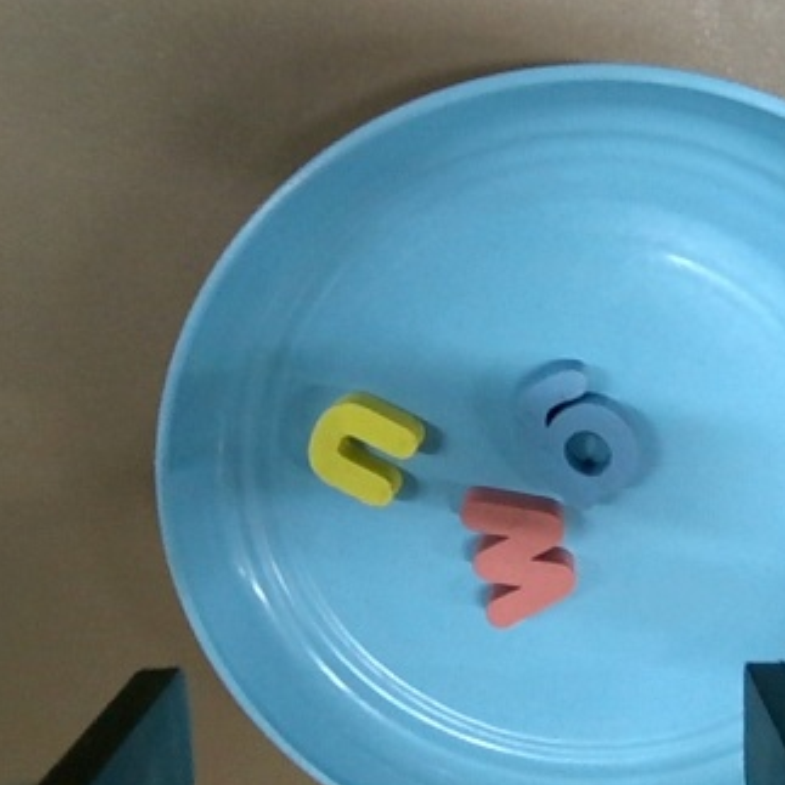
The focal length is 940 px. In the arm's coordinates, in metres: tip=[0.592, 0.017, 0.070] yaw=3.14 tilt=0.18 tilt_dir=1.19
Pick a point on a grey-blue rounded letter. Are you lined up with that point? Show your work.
Grey-blue rounded letter: pixel (582, 431)
Where the gripper would land: (500, 507)
Offset right in the picture ≈ 0.020 m
Offset up in the picture ≈ 0.019 m
Picture right, in the arm's axes = (cos(yaw), sin(yaw)) = (cos(3.14), sin(3.14)) = (-1.000, 0.002)
Picture up, in the arm's axes = (-sin(yaw), cos(yaw)) = (-0.002, -1.000)
Move = offset right × picture right + offset up × picture up = 0.020 × (-1.000, 0.002) + 0.019 × (-0.002, -1.000) = (-0.020, -0.019) m
Goal = tip + move = (0.592, 0.017) + (-0.020, -0.019) = (0.572, -0.002) m
Length of the move = √((-0.020)² + (-0.019)²) = 0.028 m
Lined up (within 0.02 m)? 0.028 ≥ 0.02, so no
